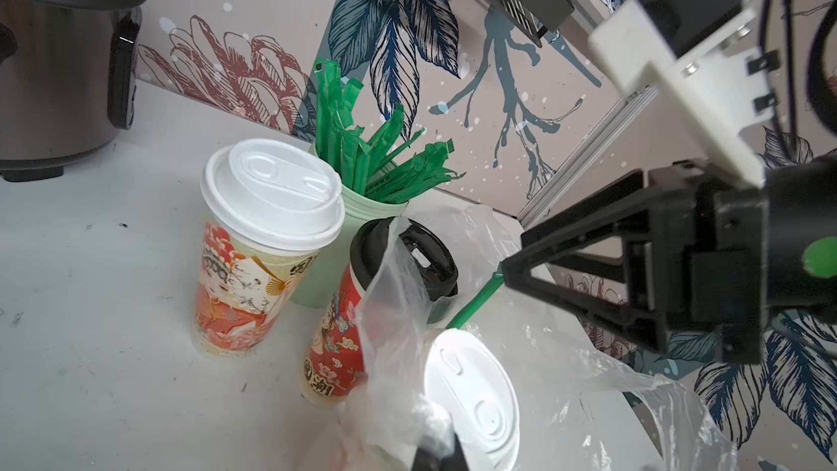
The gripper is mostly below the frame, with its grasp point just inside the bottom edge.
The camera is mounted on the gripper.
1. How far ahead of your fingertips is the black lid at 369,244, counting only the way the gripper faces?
15.2 centimetres
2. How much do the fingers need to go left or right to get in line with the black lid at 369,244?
4.6 centimetres left
